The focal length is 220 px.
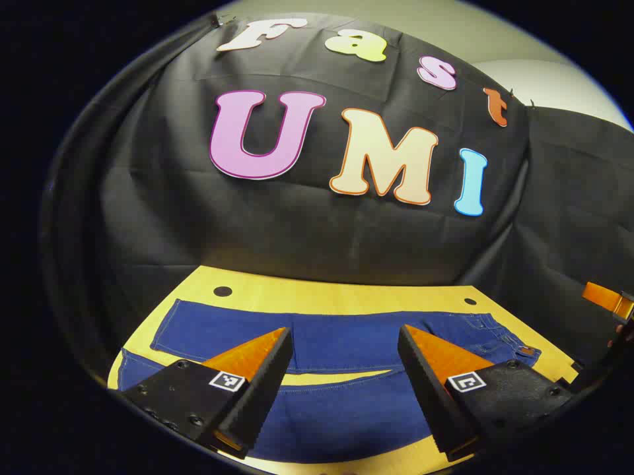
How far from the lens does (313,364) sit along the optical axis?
307 millimetres

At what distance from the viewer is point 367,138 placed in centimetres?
49.5

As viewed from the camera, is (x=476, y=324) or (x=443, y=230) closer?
(x=476, y=324)

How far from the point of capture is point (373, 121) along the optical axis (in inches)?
18.72

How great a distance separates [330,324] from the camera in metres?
0.431

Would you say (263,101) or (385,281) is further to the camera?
(385,281)

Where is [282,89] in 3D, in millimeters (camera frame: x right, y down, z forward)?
(-114, -452, 434)

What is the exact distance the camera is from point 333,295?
580mm

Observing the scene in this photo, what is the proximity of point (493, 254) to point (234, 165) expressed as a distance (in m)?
0.953

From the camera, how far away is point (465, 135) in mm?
490

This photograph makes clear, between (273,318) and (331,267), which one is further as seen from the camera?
(331,267)

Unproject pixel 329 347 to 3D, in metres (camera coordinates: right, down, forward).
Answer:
(0.016, 0.240, 0.356)

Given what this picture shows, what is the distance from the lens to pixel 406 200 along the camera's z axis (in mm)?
557

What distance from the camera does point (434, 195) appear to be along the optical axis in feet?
1.848

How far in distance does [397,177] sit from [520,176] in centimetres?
57.6

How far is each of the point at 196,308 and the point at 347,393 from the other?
0.379 metres

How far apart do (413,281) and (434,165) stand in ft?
1.470

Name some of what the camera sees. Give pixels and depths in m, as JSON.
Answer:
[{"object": "wooden table", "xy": [335, 297], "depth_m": 0.569}]
